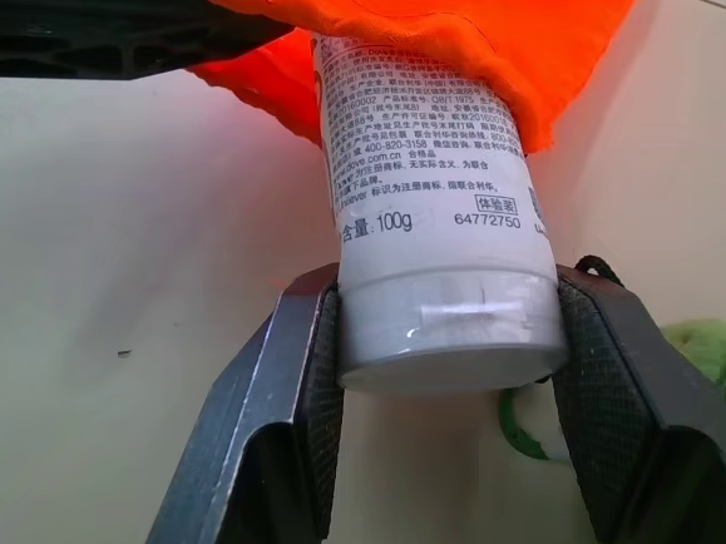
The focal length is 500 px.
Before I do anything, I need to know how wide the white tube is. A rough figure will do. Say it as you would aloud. four centimetres
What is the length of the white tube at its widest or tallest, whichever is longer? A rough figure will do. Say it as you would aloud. six centimetres
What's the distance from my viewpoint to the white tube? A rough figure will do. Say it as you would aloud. eight centimetres
